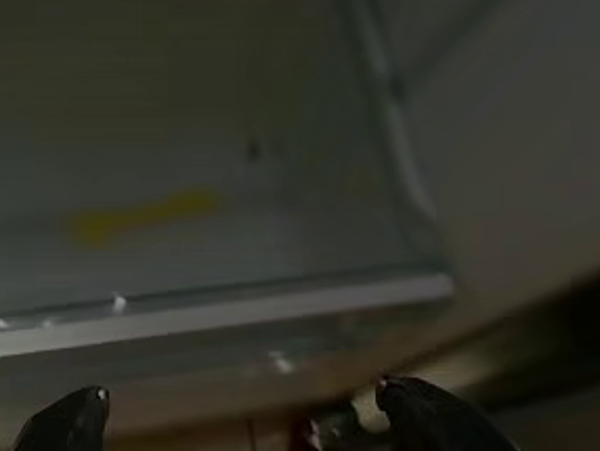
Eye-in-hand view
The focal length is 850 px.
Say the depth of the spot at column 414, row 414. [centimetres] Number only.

10.0

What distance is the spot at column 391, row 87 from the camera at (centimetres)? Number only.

44.8

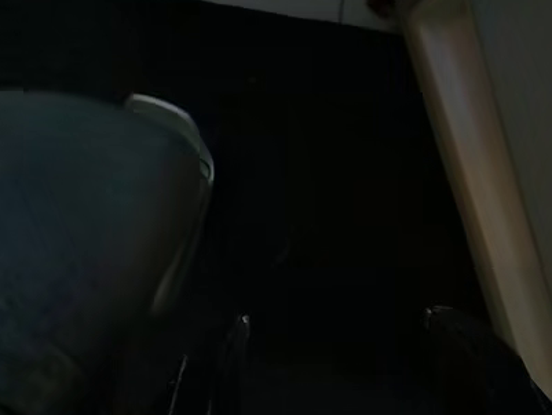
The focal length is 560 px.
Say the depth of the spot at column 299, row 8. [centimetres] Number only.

62.0

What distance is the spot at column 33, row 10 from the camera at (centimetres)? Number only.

58.1

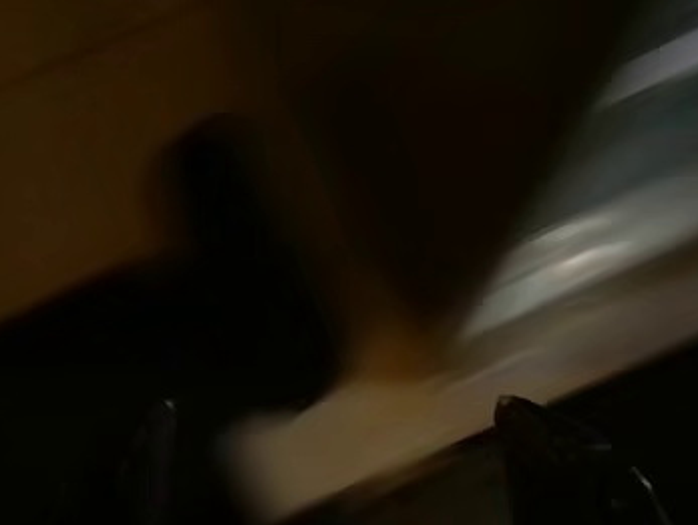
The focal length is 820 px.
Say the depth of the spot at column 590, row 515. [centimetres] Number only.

8.2

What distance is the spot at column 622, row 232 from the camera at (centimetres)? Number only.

43.8

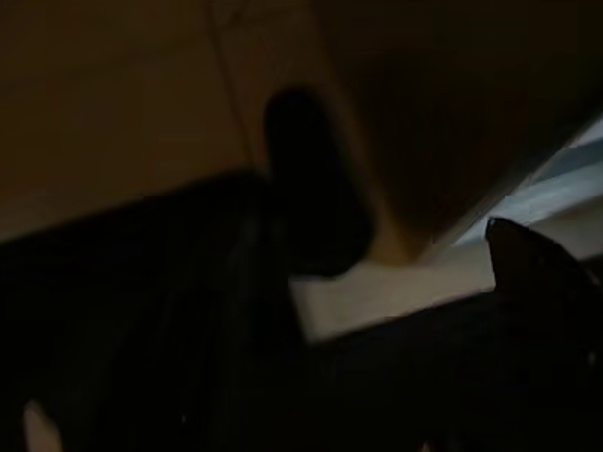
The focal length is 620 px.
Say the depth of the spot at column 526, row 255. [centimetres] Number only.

9.6

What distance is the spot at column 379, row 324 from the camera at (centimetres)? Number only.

62.3

